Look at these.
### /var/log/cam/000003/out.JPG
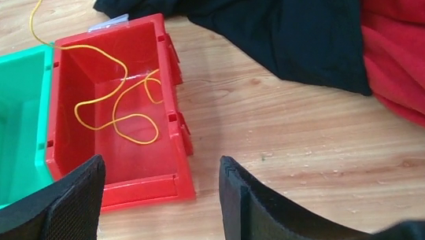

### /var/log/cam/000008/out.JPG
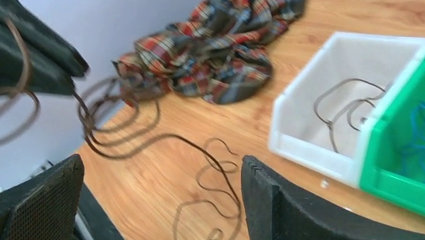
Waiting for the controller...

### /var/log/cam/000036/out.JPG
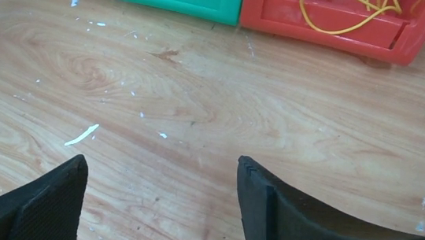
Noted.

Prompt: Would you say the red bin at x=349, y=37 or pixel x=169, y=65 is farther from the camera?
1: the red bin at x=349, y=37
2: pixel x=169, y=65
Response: 2

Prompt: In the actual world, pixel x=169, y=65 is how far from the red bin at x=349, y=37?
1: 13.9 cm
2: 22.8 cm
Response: 1

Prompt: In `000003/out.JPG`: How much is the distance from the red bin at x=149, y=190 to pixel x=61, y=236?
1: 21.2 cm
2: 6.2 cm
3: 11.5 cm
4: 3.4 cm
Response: 1

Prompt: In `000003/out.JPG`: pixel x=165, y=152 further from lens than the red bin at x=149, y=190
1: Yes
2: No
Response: 1

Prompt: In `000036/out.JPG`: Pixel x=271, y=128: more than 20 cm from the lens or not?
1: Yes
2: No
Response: 1

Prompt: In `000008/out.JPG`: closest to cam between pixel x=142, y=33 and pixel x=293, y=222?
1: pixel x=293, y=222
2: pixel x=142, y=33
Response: 1

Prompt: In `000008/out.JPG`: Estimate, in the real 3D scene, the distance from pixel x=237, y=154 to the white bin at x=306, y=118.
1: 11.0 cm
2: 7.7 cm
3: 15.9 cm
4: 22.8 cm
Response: 1

